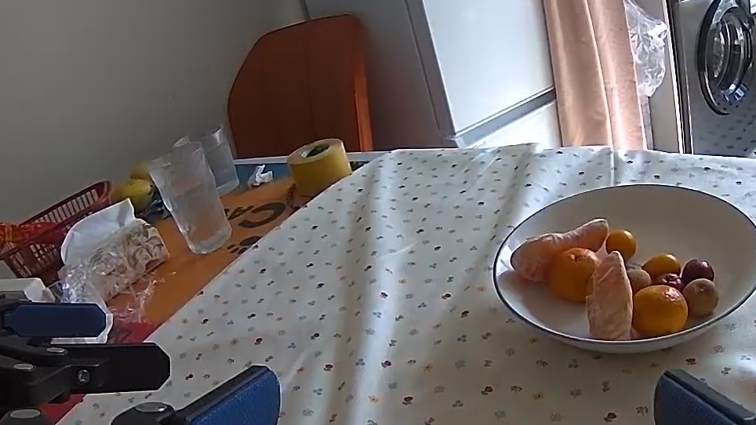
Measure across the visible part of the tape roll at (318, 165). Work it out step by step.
True size ~ 7.9 cm
Edge pixels: (294, 180), (345, 149)
Apparent size = sqrt((345 - 294)**2 + (180 - 149)**2) = 60 px
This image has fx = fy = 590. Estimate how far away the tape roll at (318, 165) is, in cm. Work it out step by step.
Depth = focal length * true size / apparent size = 590 * 7.9 / 60 = 77.7 cm
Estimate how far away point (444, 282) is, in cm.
51.0
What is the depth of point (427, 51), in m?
1.185
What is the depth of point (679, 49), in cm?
166.6
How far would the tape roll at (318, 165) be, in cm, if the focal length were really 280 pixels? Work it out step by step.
Depth = focal length * true size / apparent size = 280 * 7.9 / 60 = 36.9 cm
